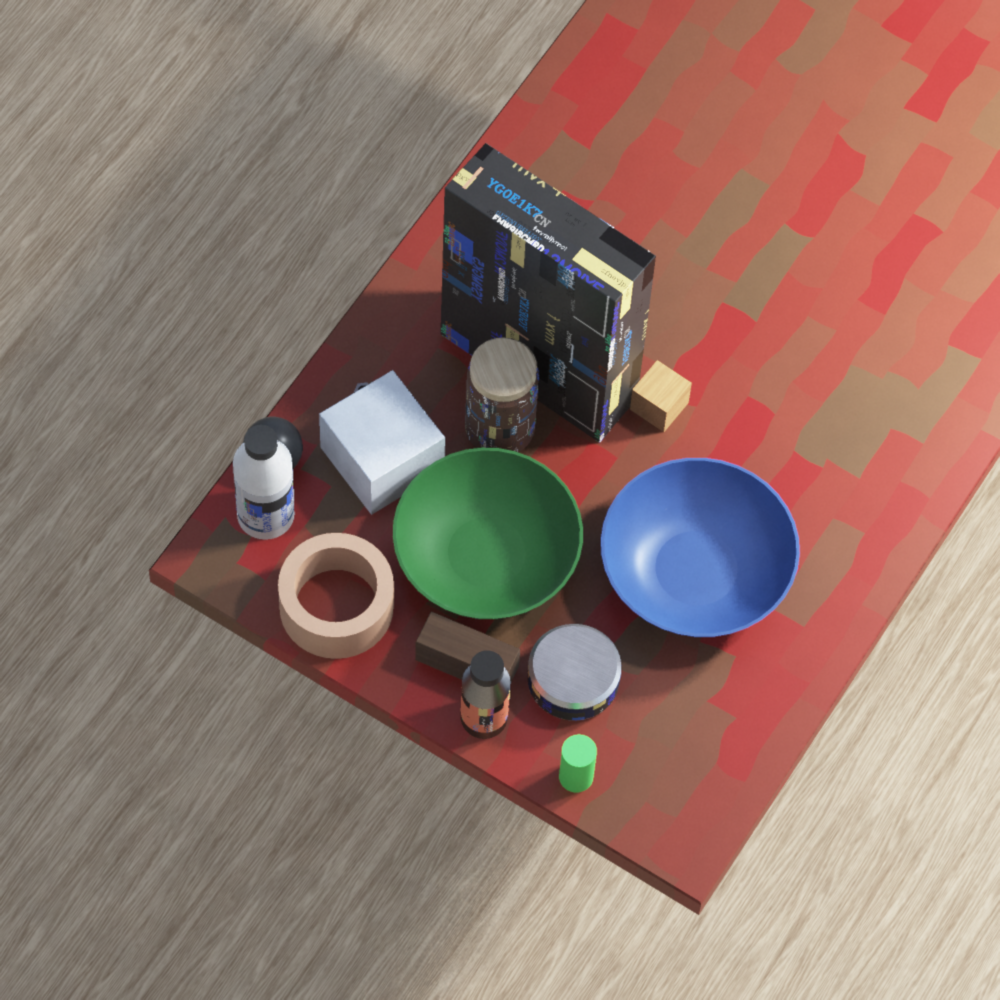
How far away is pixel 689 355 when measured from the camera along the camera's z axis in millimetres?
3515

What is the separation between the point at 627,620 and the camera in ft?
11.11

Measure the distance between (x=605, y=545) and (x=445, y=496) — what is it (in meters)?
0.16

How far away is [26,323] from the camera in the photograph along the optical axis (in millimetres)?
4526

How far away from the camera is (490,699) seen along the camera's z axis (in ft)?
10.68

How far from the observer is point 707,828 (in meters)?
3.30

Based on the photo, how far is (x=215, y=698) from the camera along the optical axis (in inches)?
169.54

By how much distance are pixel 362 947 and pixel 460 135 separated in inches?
43.37

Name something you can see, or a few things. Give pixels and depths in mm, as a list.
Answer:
- bowl (487,533): 3418 mm
- box (545,287): 3295 mm

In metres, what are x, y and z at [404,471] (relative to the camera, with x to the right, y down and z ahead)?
(-0.089, -0.027, 3.394)

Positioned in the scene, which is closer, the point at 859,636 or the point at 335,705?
the point at 859,636

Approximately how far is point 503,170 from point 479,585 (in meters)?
0.39

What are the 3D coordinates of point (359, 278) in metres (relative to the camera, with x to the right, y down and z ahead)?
(-0.176, -0.278, 4.568)

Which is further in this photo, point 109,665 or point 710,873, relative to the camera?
point 109,665

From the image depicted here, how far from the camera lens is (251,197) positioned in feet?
15.14

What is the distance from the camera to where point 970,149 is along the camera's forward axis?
11.905 ft

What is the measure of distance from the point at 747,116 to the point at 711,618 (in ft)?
1.83
